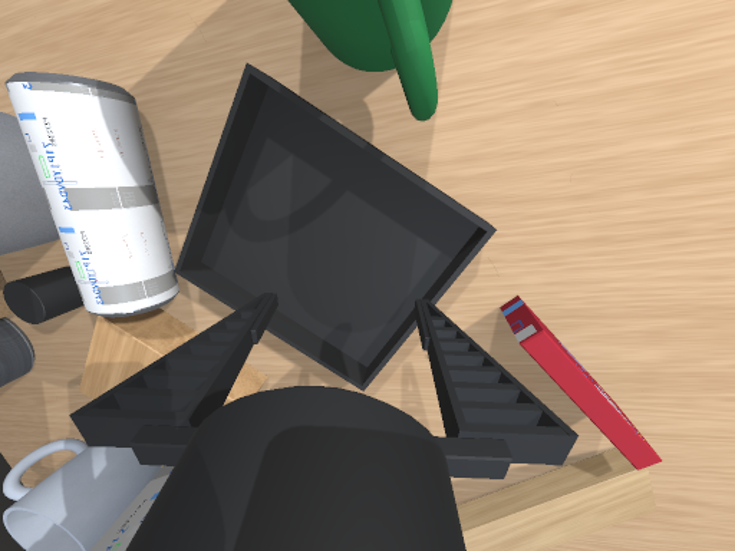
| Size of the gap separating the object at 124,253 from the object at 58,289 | 4.6 cm |
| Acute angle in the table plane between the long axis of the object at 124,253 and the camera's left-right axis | 90° |
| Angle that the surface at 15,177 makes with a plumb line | 3° |
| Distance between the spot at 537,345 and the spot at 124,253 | 23.8 cm |
